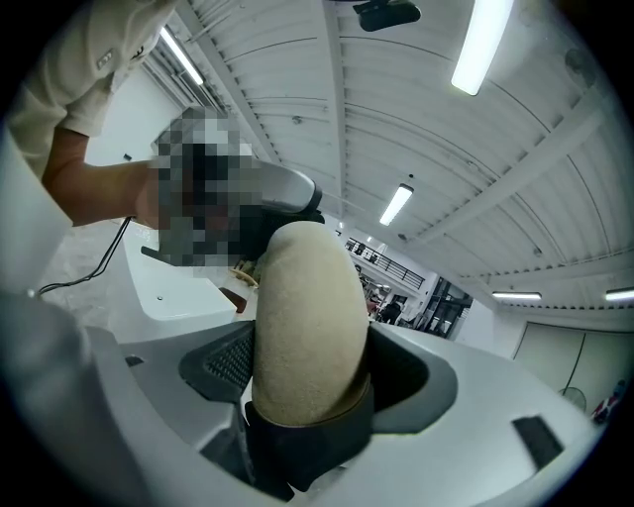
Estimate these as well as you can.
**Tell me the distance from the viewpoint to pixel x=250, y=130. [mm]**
Pixel x=250, y=130 is at a depth of 2188 mm.

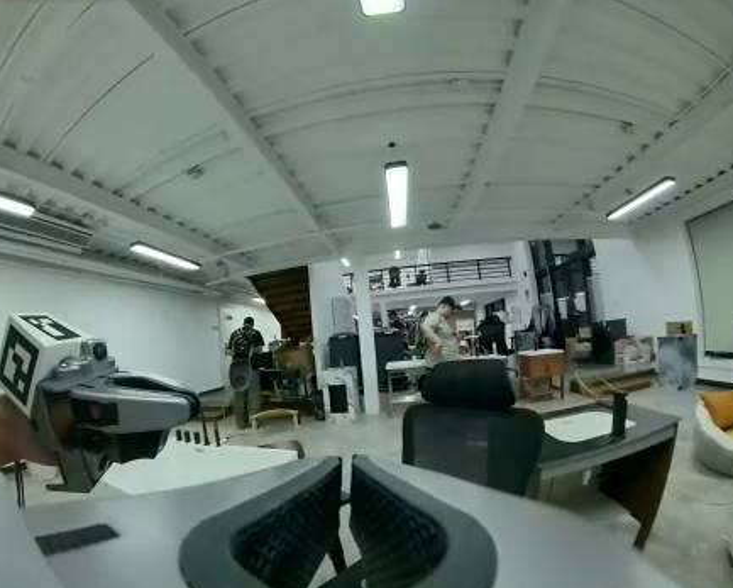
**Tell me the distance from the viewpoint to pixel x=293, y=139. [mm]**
Pixel x=293, y=139 is at a depth of 2018 mm.

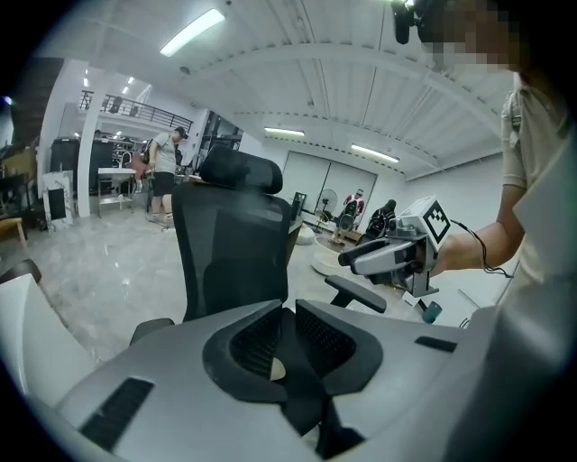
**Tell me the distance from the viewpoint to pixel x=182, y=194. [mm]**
Pixel x=182, y=194 is at a depth of 398 mm.

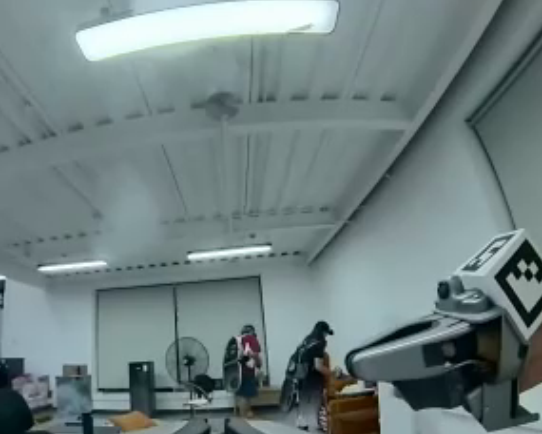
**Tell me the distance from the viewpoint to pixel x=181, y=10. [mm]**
Pixel x=181, y=10 is at a depth of 1174 mm.

